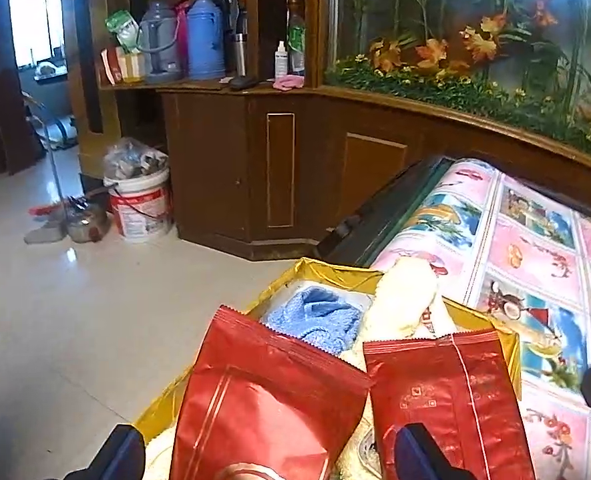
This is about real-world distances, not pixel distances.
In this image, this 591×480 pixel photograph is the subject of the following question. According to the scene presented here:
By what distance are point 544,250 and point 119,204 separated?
1755mm

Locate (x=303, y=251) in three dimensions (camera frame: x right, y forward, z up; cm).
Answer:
(3.4, 177.8, -4.8)

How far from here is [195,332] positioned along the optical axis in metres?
1.387

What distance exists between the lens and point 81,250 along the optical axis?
1835 millimetres

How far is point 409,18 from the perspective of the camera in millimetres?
1251

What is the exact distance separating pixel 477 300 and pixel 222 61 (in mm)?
1515

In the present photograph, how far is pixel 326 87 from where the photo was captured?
56.87 inches

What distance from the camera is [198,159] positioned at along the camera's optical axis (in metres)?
1.655

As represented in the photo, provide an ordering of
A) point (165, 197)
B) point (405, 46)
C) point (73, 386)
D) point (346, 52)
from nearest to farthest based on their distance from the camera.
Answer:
point (73, 386), point (405, 46), point (346, 52), point (165, 197)

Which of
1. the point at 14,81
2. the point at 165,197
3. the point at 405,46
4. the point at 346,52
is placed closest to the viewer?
the point at 405,46

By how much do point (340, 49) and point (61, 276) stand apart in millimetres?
1516

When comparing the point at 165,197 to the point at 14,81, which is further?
the point at 14,81

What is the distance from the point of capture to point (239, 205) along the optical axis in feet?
5.436

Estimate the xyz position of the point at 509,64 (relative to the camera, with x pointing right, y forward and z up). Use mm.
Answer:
(707, 1156, 617)

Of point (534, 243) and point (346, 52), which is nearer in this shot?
point (534, 243)

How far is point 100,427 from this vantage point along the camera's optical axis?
3.346 feet

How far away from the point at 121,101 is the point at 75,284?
91.0cm

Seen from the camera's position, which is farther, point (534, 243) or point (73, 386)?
point (73, 386)

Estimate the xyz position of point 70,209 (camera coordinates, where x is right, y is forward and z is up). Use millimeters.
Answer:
(-1184, 1970, 209)

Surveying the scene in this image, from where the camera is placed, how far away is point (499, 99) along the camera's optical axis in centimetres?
123.1

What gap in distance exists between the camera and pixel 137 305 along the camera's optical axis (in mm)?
1503

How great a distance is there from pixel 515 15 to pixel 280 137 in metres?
0.970

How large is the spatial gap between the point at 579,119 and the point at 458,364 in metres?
1.346
